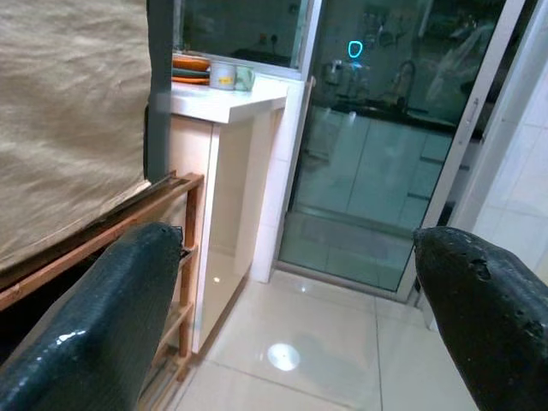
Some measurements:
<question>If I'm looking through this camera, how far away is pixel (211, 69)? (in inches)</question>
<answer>40.5 in</answer>
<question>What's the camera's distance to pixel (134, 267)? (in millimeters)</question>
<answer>71 mm</answer>
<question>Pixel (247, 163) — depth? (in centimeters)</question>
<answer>99.2 cm</answer>
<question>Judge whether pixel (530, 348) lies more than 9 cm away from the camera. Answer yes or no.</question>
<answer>No</answer>
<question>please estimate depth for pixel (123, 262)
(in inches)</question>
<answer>2.8 in</answer>
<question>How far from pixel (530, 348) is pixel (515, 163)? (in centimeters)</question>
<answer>120.0 cm</answer>
